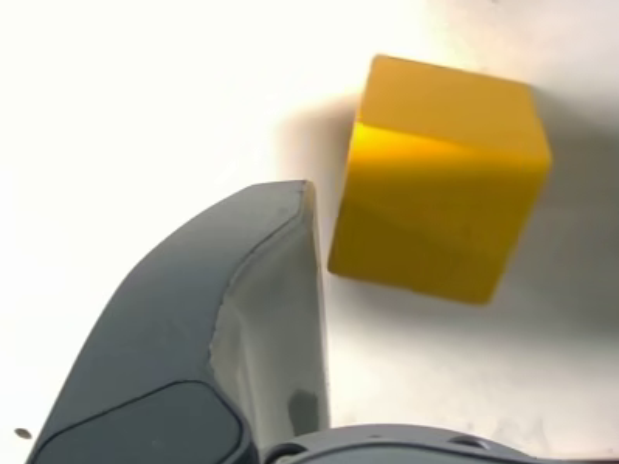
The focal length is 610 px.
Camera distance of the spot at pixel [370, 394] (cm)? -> 23.0 centimeters.
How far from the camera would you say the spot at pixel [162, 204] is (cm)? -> 19.2 centimeters.
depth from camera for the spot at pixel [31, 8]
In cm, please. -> 16.0 centimeters.
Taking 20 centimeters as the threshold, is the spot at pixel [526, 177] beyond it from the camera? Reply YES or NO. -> NO.
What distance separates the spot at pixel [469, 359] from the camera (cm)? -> 21.0 centimeters.
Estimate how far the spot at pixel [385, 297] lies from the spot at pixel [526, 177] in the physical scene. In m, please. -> 0.086 meters.
